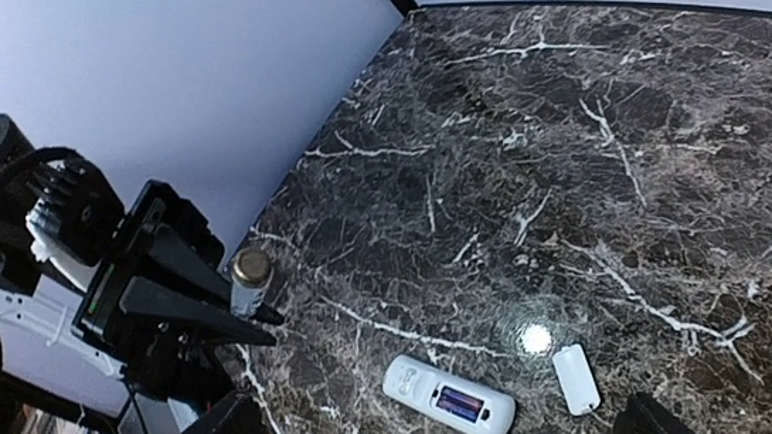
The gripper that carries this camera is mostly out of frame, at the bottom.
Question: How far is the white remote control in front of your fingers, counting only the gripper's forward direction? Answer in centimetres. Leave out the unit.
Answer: 20.3

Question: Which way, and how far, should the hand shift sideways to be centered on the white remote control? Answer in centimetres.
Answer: 2.8 to the right

